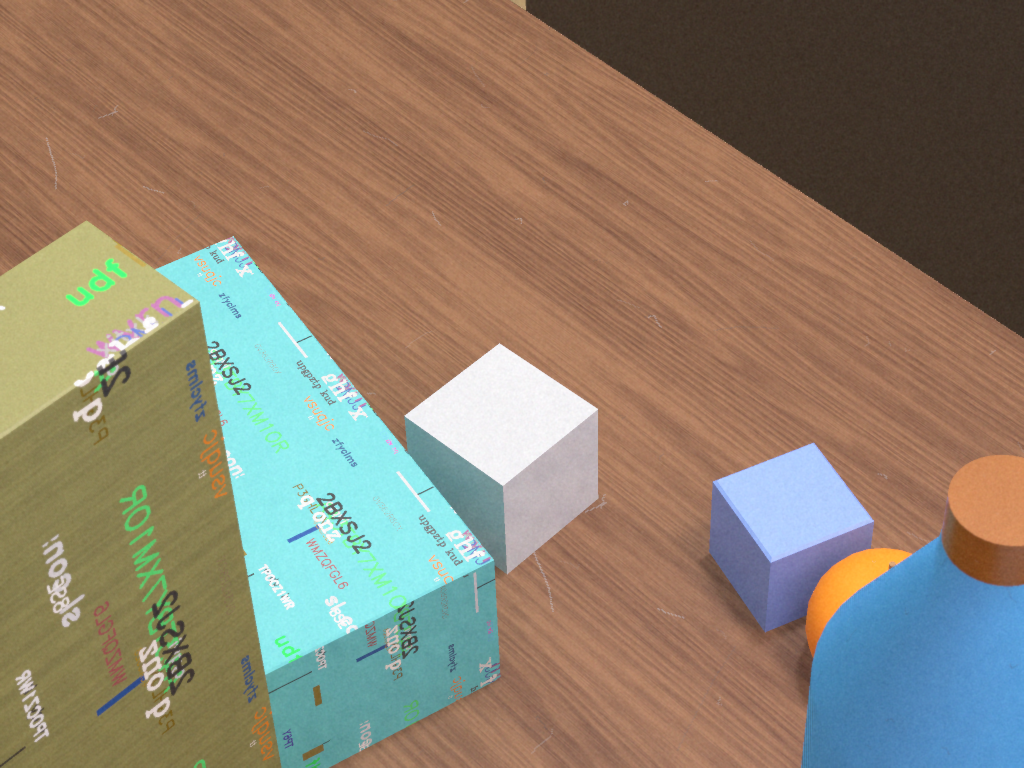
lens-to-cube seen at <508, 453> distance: 94 centimetres
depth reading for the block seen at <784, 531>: 92 centimetres
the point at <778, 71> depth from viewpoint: 148 centimetres
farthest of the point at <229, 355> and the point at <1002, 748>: the point at <229, 355>
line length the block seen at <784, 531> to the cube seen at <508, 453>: 11 centimetres
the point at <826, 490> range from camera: 94 centimetres
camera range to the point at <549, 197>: 113 centimetres
